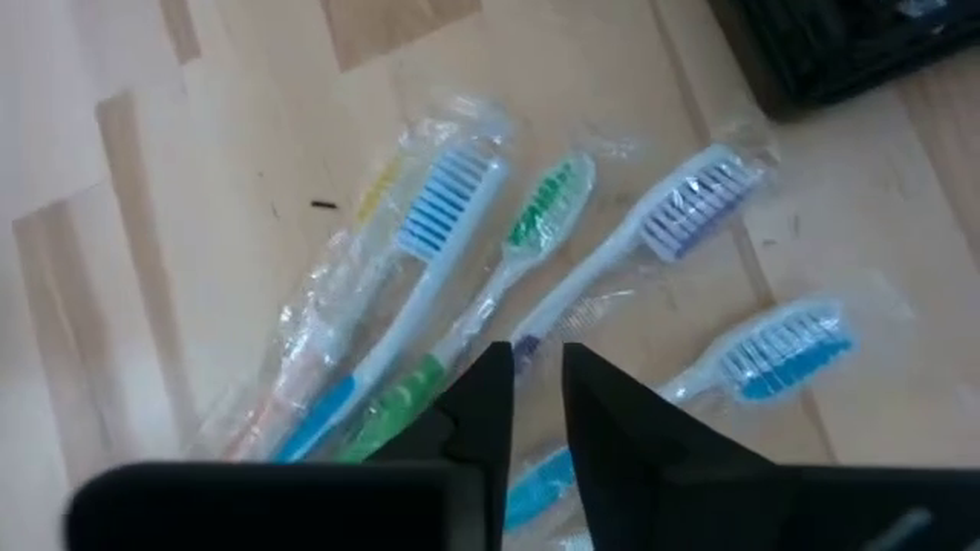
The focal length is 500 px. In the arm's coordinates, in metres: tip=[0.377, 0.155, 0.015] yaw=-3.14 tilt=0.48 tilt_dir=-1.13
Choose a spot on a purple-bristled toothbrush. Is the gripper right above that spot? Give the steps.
Purple-bristled toothbrush: at (689, 207)
Spot straight below the gripper: (548, 353)
Gap right in the picture ≈ 0.035 m
Gap up in the picture ≈ 0.037 m
Picture right, in the arm's axes = (cos(yaw), sin(yaw)) = (cos(-3.14), sin(-3.14)) = (-1.000, -0.002)
Picture up, in the arm's axes = (-sin(yaw), cos(yaw)) = (0.002, -1.000)
Move = gap right × picture right + gap up × picture up = 0.035 × (-1.000, -0.002) + 0.037 × (0.002, -1.000) = (-0.035, -0.037) m
New position = tip + move = (0.377, 0.155) + (-0.035, -0.037) = (0.342, 0.118) m
Length of the move = √((-0.035)² + (-0.037)²) = 0.051 m
Lined up (within 0.02 m)? 0.051 ≥ 0.02, so no
